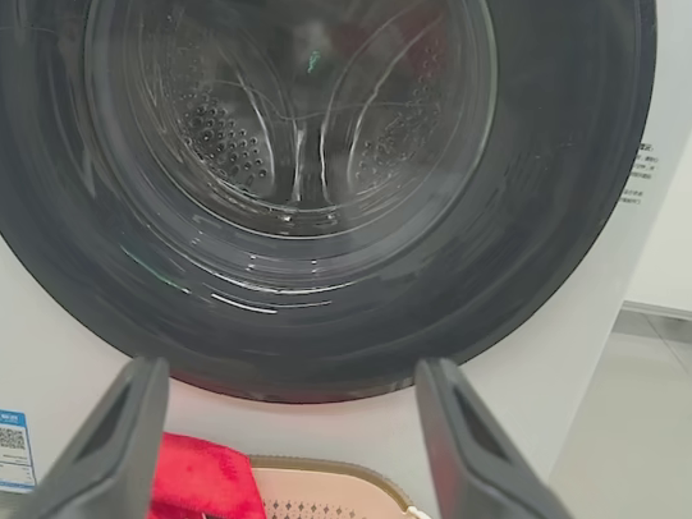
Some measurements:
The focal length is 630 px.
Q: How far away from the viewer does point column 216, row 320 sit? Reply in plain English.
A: Somewhere near 0.505 meters.
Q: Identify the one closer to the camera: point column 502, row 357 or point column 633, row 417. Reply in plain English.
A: Looks like point column 502, row 357.
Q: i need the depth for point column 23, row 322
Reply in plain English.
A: Approximately 0.533 meters.
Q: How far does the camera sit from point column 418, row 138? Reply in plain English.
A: About 0.497 meters.
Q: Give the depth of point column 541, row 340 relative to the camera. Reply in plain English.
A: Approximately 0.543 meters.
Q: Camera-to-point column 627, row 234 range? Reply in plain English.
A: That's 0.507 meters.
